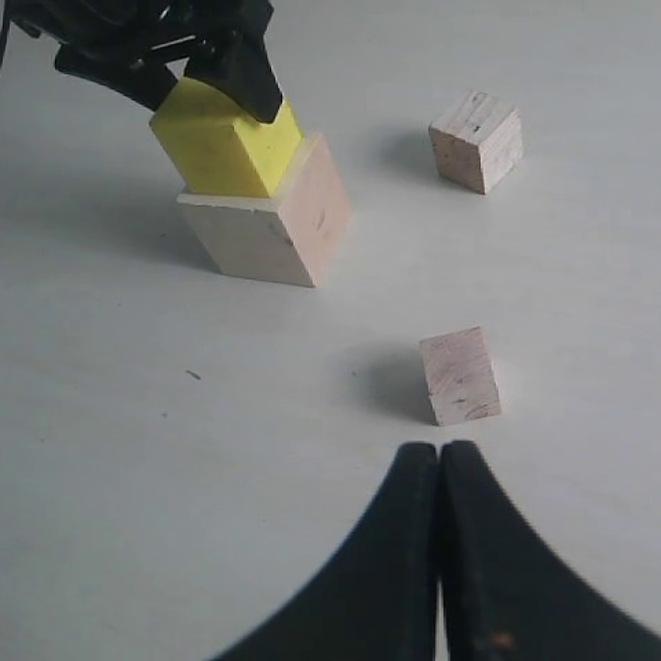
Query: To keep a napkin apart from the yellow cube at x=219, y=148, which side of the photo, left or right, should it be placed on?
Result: right
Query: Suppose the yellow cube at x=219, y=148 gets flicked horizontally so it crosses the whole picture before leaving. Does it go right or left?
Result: right
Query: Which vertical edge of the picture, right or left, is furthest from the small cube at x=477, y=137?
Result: left
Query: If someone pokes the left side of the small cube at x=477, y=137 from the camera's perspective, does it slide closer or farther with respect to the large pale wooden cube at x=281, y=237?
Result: farther
